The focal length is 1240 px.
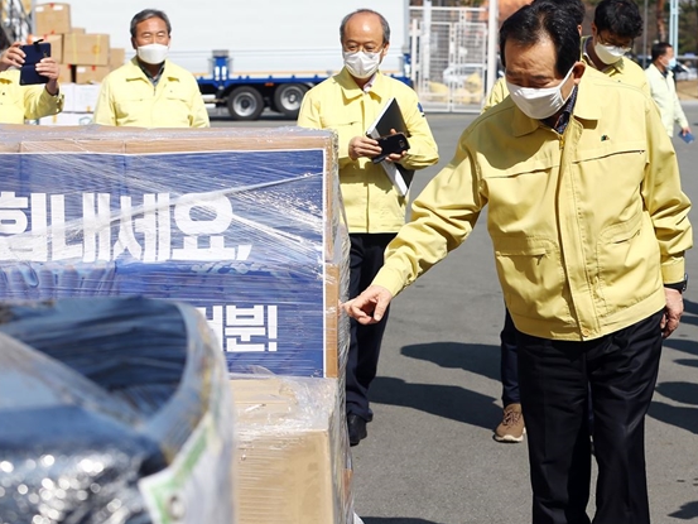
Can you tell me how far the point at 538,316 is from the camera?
3636 mm

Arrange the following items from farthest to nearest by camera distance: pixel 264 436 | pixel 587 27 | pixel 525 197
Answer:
pixel 587 27, pixel 525 197, pixel 264 436

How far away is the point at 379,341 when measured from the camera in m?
5.98

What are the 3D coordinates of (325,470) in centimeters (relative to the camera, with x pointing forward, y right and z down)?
(302, -6, 51)

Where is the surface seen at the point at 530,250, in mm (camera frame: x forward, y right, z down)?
(3573, 526, -33)

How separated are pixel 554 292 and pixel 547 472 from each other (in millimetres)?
584

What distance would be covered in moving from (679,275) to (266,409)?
4.72ft

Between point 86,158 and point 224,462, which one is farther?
point 86,158

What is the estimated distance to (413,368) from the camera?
731 centimetres

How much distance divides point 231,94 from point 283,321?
28820mm

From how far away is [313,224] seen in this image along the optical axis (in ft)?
11.8

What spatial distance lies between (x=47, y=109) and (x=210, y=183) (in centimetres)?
287

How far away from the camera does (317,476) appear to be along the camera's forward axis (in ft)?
9.91

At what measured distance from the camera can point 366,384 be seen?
19.7 ft

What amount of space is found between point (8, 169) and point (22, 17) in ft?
86.5

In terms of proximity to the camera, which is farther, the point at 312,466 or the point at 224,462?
the point at 312,466

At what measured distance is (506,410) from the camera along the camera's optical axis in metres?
5.89

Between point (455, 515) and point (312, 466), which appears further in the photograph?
point (455, 515)

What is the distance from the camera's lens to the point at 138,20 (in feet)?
20.8

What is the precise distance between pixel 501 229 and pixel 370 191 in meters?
2.13

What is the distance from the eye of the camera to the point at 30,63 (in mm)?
5627

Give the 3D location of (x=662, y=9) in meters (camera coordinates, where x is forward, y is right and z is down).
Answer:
(58.11, 14.78, -11.92)

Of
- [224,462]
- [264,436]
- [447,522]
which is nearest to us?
[224,462]
